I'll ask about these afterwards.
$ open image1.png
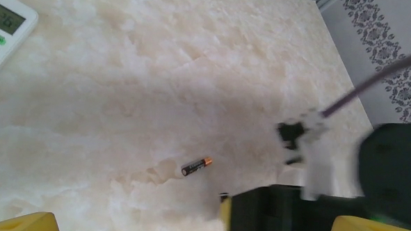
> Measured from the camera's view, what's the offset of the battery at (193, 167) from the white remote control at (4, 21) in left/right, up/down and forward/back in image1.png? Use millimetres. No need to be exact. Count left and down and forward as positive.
(-187, +153, +61)
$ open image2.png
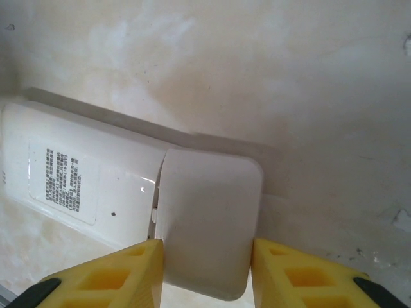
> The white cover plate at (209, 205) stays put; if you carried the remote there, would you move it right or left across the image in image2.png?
right
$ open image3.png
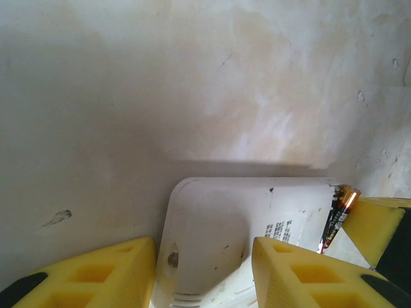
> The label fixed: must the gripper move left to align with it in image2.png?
yes
